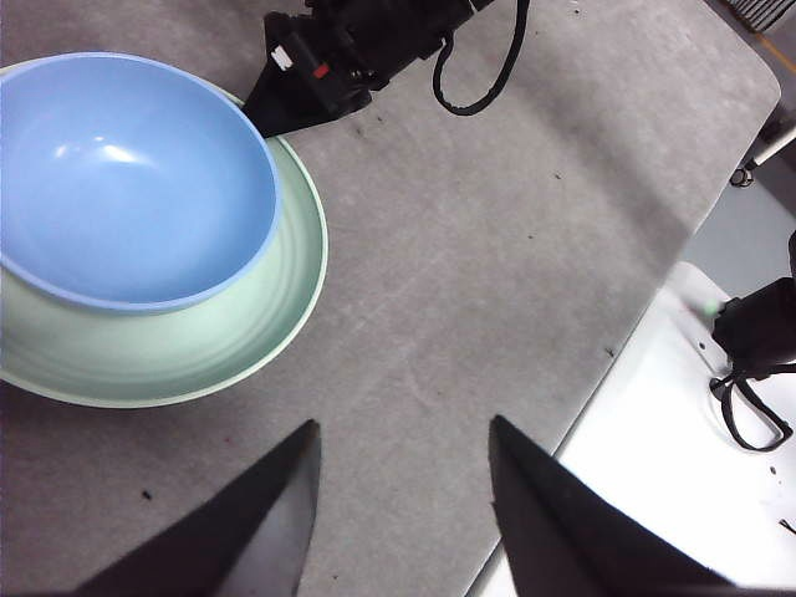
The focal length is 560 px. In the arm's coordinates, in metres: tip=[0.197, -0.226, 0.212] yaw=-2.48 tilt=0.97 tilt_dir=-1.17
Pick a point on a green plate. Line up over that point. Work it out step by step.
Green plate: pixel (67, 353)
Going straight down, the gripper lands at: (272, 558)
Gap right in the picture: about -0.107 m
Gap up in the picture: about 0.077 m
Picture right, in the arm's axes = (cos(yaw), sin(yaw)) = (cos(-2.48), sin(-2.48)) = (-0.789, -0.614)
Picture up, in the arm's axes = (-sin(yaw), cos(yaw)) = (0.614, -0.789)
Move = gap right * picture right + gap up * picture up = -0.107 * (-0.789, -0.614) + 0.077 * (0.614, -0.789) = (0.132, 0.005) m
Goal = tip + move = (0.197, -0.226) + (0.132, 0.005) = (0.329, -0.221) m
Length of the move = sqrt(0.132^2 + 0.005^2) = 0.132 m
Lined up to begin with (within 0.02 m)? 0.132 >= 0.02, so no
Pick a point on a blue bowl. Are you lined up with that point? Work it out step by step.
Blue bowl: pixel (139, 187)
Going straight down, the gripper lands at: (272, 558)
Gap right in the picture: about -0.098 m
Gap up in the picture: about 0.173 m
Picture right, in the arm's axes = (cos(yaw), sin(yaw)) = (cos(-2.48), sin(-2.48)) = (-0.789, -0.614)
Picture up, in the arm's axes = (-sin(yaw), cos(yaw)) = (0.614, -0.789)
Move = gap right * picture right + gap up * picture up = -0.098 * (-0.789, -0.614) + 0.173 * (0.614, -0.789) = (0.184, -0.076) m
Goal = tip + move = (0.197, -0.226) + (0.184, -0.076) = (0.381, -0.302) m
Length of the move = sqrt(0.184^2 + (-0.076)^2) = 0.199 m
Lined up (within 0.02 m)? 0.199 >= 0.02, so no
